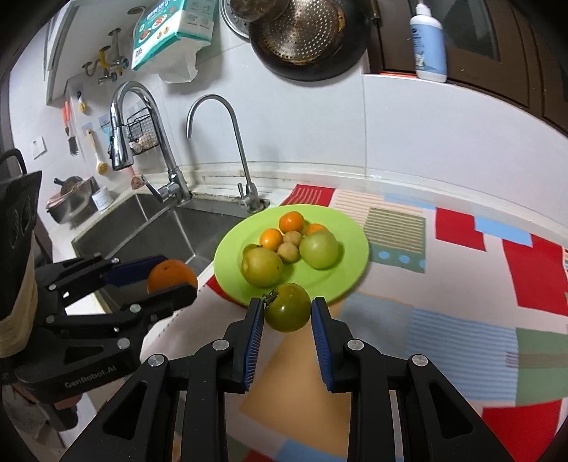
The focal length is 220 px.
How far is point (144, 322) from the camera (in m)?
0.100
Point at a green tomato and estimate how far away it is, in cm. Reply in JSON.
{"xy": [288, 304], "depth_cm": 11.5}
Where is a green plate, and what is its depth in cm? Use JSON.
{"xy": [332, 283], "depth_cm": 25.4}
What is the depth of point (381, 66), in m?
0.291
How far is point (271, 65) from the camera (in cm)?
31.2
